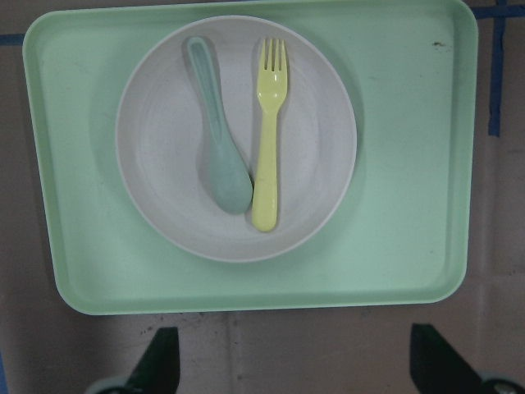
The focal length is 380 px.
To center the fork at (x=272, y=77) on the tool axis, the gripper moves 6 mm left and 141 mm up.
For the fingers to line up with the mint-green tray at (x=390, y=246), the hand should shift 103 mm right.
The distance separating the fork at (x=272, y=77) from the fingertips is 221 mm.
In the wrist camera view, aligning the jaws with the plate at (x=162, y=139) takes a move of 102 mm left and 90 mm up.
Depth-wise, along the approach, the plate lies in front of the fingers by 180 mm.
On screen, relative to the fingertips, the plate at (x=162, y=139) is higher.
